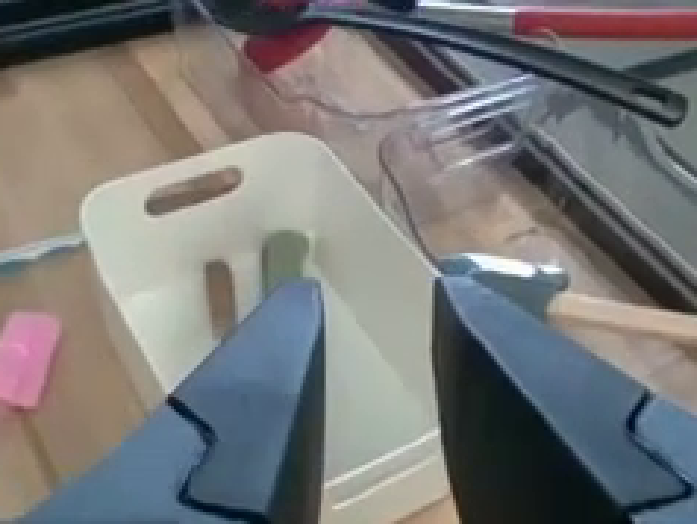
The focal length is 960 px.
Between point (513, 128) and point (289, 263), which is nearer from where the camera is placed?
point (289, 263)

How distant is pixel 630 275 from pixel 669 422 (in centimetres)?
52.5

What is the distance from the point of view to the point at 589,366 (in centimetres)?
8.5

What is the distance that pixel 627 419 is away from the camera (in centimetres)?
7.5

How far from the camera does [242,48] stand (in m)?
0.60

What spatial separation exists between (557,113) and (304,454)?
0.61m

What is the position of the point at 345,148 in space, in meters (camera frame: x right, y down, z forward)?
(-0.003, -0.077, 0.641)

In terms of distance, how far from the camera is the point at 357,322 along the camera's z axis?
531 mm

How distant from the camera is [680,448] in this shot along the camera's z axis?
0.232 feet

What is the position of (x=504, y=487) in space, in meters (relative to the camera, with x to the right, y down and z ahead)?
(0.013, 0.019, 0.086)

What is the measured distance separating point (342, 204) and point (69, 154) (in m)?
0.20

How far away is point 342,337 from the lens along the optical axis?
1.719 feet

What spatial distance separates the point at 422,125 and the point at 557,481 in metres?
0.59

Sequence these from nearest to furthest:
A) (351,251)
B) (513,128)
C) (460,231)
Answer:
(351,251), (460,231), (513,128)

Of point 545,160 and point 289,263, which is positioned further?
point 545,160

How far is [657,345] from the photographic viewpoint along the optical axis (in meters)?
0.55

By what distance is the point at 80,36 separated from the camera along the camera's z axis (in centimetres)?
68.3

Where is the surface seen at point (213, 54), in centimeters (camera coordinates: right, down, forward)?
(-9.2, -14.0, 63.4)

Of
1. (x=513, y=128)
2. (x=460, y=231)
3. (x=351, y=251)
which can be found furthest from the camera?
(x=513, y=128)

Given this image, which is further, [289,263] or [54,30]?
[54,30]

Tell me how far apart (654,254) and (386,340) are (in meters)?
0.18

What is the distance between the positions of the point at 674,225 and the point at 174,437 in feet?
1.90

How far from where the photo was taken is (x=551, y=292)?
0.51 metres
